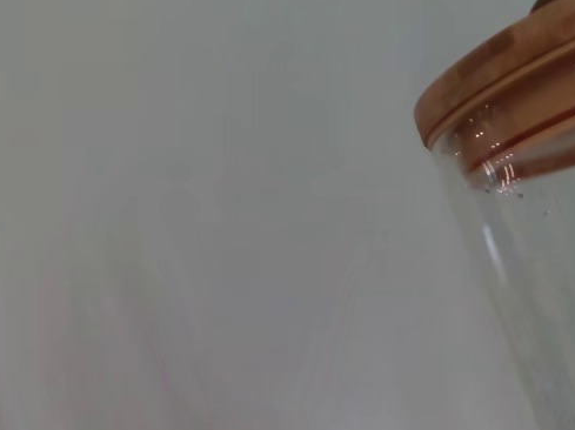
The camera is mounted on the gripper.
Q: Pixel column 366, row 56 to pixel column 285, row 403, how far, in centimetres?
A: 40.7 centimetres
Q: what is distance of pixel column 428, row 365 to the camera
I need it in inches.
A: 24.6 inches
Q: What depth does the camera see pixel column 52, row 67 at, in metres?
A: 1.256 metres
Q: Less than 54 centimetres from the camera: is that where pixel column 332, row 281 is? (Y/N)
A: N
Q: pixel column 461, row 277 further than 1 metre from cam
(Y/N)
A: N
